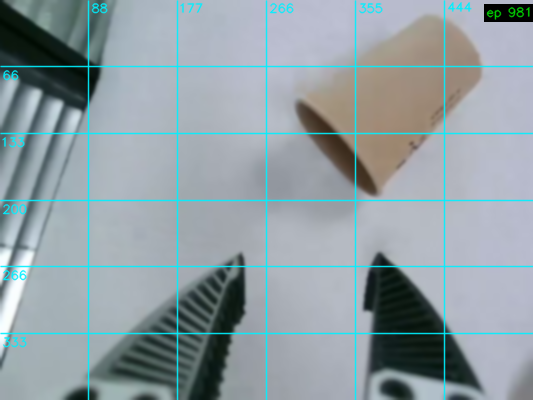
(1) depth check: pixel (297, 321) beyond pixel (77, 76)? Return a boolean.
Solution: false
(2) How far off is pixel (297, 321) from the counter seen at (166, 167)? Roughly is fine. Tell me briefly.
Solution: Between the counter seen at (166, 167) and pixel (297, 321), the distance is 140 mm.
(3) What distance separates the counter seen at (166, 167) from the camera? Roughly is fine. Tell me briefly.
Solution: From the lens, the counter seen at (166, 167) is about 274 mm away.
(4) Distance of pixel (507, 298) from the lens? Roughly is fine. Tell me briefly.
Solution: From the viewpoint of this photo, pixel (507, 298) is 192 mm away.
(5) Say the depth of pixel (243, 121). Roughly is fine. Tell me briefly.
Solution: From where the picture was taken, pixel (243, 121) is about 259 mm away.
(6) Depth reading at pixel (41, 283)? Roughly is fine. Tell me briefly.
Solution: Pixel (41, 283) lies at roughly 301 mm from the camera.
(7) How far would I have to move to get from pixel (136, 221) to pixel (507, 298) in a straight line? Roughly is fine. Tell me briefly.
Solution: The segment joining pixel (136, 221) and pixel (507, 298) has a length of 233 mm.
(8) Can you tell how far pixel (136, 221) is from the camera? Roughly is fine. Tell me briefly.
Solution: Pixel (136, 221) is at a depth of 276 mm.
